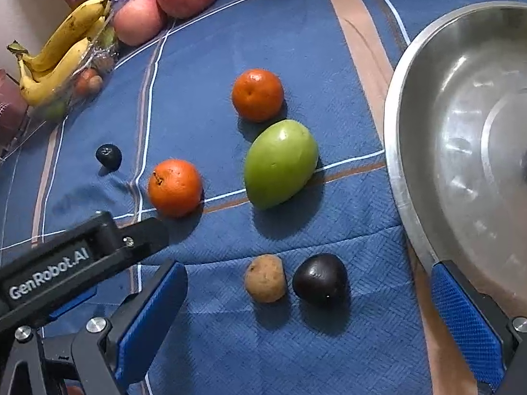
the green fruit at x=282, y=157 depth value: 0.157 m
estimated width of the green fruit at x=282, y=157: 0.048 m
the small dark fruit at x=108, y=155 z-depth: 0.233 m
